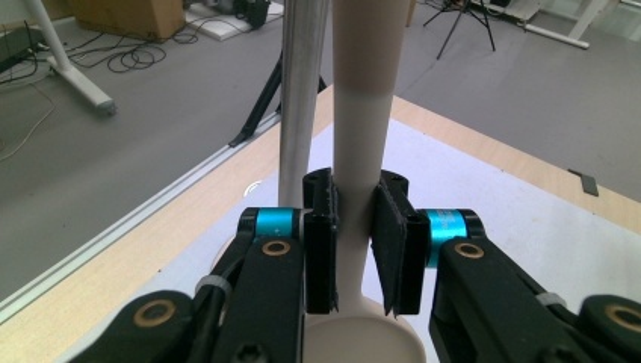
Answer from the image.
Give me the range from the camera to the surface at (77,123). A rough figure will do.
1.4 m

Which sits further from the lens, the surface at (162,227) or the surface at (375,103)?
the surface at (162,227)

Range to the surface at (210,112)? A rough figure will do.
1.5 m

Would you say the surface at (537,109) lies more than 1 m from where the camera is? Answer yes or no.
yes

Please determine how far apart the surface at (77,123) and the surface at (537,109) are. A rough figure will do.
2.4 m

